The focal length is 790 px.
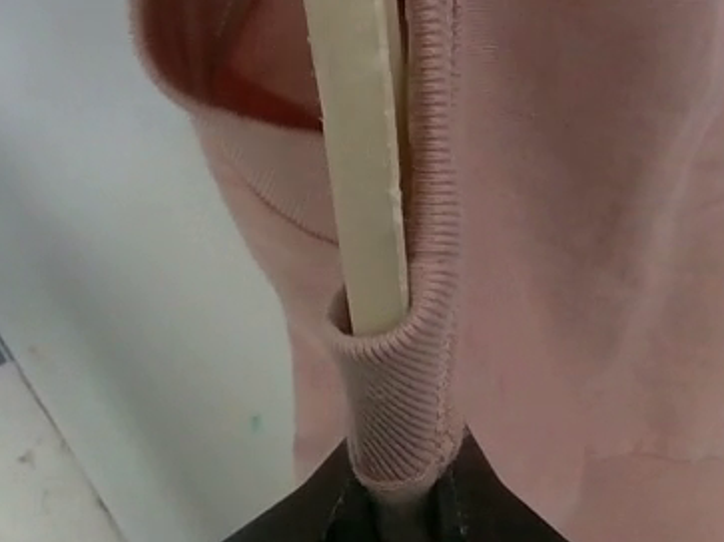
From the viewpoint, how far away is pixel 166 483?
13.99 inches

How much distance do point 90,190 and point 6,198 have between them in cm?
4.6

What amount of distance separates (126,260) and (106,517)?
0.125 meters

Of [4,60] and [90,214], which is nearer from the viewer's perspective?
[90,214]

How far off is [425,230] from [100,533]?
1.006 ft

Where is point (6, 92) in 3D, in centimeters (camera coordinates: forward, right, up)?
(46.0, -19.4, 9.7)

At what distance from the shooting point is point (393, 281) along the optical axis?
0.097m

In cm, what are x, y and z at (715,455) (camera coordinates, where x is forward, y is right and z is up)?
(28.1, 13.3, -6.9)

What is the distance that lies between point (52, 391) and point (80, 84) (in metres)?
0.172

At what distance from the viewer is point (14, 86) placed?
46.1cm

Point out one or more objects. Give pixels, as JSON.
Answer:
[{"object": "cream hanger", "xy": [354, 110]}]

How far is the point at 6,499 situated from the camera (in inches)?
14.41

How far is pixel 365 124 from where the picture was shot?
0.089m

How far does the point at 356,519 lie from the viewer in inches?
3.85

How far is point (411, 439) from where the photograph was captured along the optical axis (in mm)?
106

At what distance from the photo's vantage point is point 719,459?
0.924 ft

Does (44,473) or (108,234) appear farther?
(108,234)

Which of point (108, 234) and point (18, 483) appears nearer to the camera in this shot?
point (18, 483)
